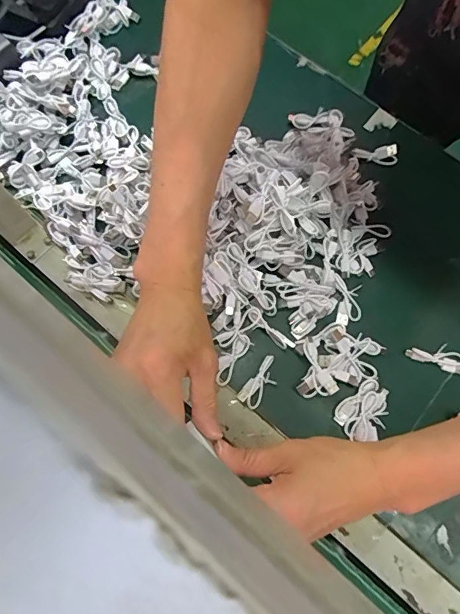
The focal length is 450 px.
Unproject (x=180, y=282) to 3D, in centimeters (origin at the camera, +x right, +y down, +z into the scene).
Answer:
(-4.1, -2.0, 37.7)

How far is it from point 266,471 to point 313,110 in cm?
45.7

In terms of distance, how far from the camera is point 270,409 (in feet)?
1.573

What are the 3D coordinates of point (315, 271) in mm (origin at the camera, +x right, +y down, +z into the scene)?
(96, -40, 506)

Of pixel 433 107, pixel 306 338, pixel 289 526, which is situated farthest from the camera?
pixel 433 107

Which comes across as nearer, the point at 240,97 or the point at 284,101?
the point at 240,97

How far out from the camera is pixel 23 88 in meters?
0.548

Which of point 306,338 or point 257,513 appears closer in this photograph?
point 257,513

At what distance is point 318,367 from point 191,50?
0.310 meters

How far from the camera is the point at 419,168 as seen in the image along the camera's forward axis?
1.938 feet

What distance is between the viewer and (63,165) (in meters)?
0.548

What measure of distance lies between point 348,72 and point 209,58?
1382 mm

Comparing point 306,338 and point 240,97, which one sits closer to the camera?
point 240,97

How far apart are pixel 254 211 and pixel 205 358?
0.171 meters

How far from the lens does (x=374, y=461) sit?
33.6cm

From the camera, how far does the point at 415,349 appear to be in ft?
1.596

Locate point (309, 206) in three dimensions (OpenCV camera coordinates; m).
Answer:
(0.086, -0.109, 0.489)

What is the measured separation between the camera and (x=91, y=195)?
1.737 feet

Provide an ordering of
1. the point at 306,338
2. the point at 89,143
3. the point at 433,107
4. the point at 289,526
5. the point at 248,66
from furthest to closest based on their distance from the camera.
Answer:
1. the point at 433,107
2. the point at 89,143
3. the point at 306,338
4. the point at 248,66
5. the point at 289,526

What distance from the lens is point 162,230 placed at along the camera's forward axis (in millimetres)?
371

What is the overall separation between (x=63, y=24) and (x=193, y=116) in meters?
0.399

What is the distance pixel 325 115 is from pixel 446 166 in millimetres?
172

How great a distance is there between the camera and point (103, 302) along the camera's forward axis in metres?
0.513
